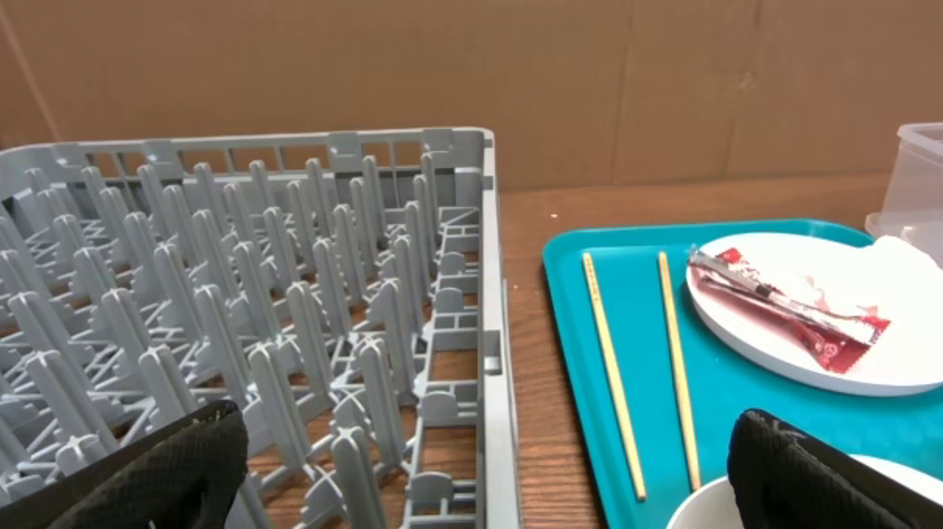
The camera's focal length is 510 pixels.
[request] To set a sponge in the opposite half of the image from the part of the teal tray located at (x=921, y=430), should the robot put it in the right or left half?
1) right
2) left
[reply] 2
[request] If I poke the teal tray located at (x=921, y=430) on its left side, will it slide toward the centre of the photo?
1) yes
2) no
[reply] 2
